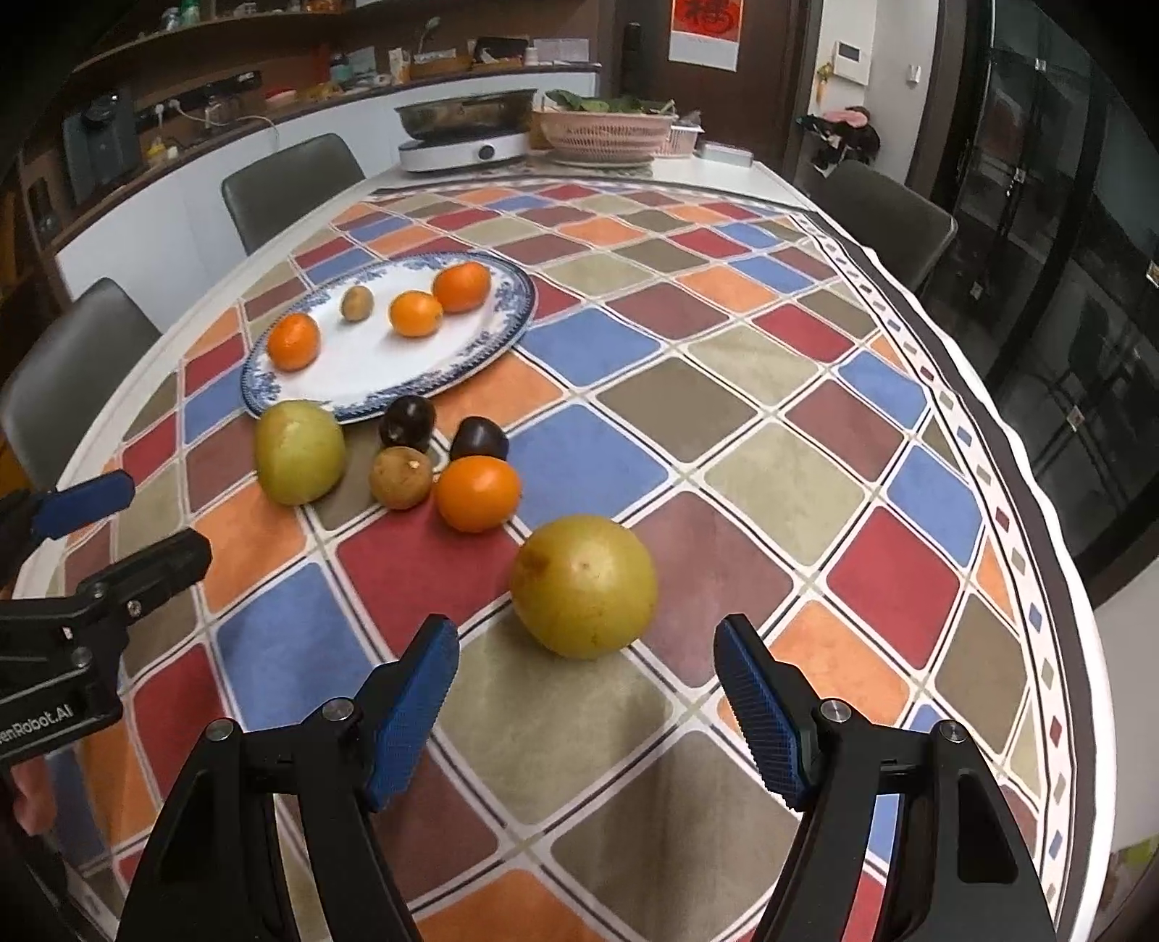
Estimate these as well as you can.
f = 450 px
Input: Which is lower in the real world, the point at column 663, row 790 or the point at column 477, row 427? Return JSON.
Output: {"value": "point at column 663, row 790"}
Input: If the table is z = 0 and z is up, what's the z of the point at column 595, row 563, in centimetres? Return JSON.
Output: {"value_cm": 4.5}
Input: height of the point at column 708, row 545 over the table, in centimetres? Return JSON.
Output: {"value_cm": 0.0}
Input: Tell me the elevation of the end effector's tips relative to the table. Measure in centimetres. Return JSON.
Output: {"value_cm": 3.3}
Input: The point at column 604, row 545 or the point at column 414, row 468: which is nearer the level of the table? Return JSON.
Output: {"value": "point at column 414, row 468"}
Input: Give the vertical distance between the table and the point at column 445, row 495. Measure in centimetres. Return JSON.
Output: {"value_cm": 2.1}
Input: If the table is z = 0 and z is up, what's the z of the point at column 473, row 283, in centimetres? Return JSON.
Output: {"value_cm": 2.7}
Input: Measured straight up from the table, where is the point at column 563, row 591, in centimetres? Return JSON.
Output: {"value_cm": 4.2}
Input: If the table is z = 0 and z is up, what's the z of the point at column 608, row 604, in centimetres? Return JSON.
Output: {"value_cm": 3.9}
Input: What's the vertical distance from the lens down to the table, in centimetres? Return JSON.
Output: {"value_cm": 15.9}
